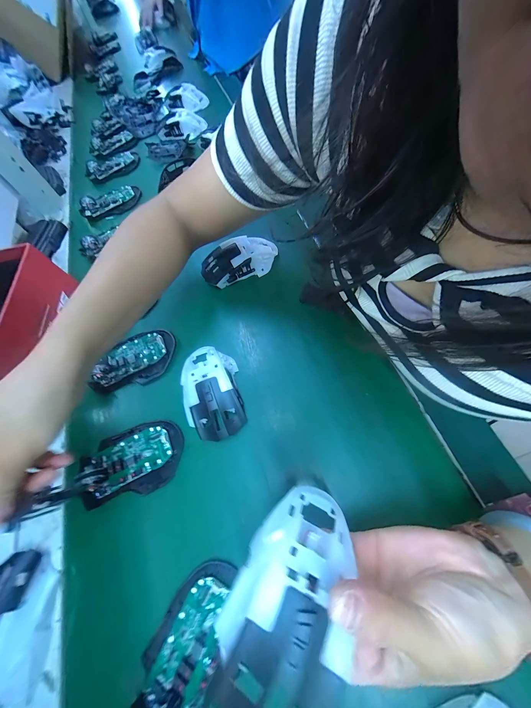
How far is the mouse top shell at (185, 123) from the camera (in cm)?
53.5
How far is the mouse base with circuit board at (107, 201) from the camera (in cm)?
47.3
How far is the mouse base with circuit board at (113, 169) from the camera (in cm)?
52.4
